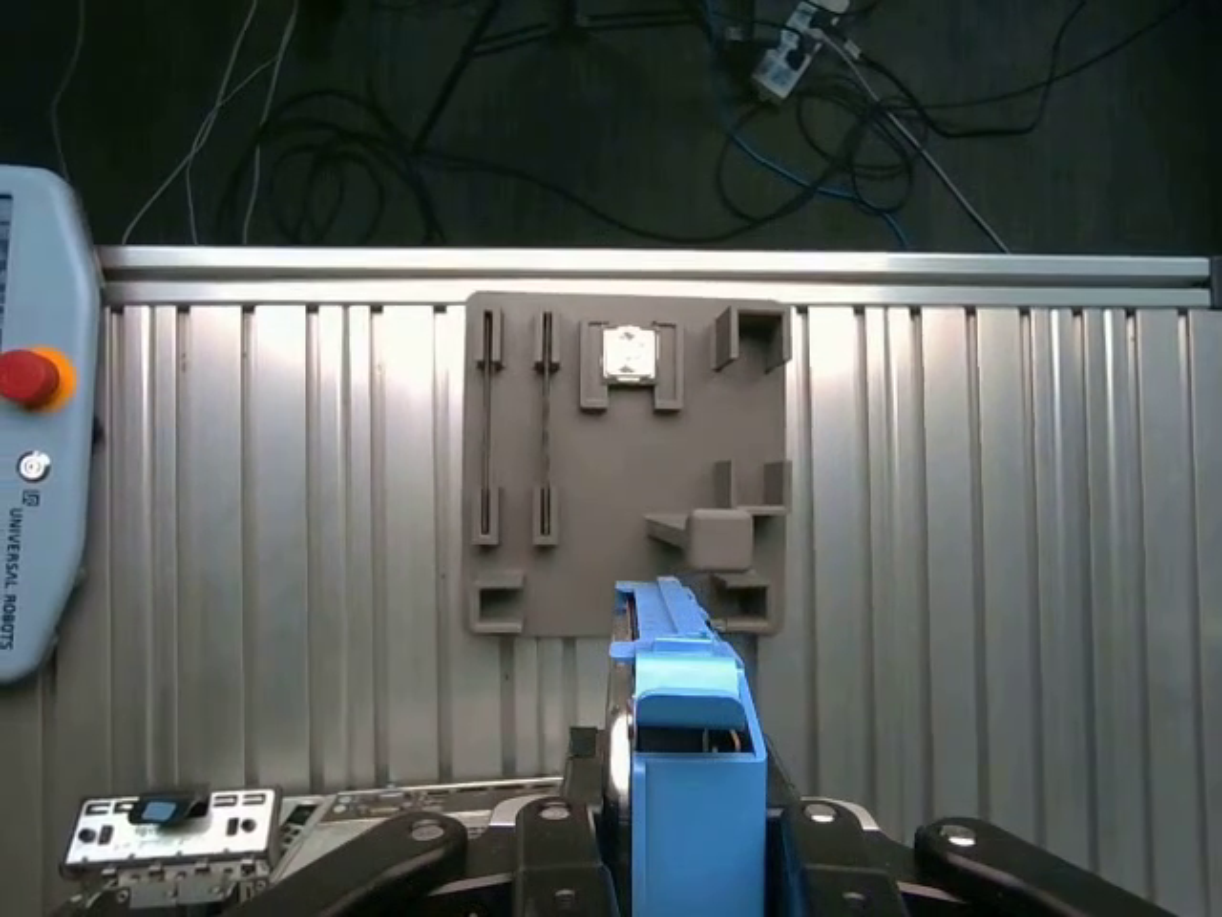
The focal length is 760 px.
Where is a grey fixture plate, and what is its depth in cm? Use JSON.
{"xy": [575, 461], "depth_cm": 47.5}
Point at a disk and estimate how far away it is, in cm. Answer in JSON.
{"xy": [686, 767], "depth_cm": 11.3}
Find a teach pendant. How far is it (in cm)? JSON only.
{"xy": [29, 497], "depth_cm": 42.4}
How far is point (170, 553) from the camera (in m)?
0.462
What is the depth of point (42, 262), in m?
0.427
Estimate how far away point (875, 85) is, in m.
1.323
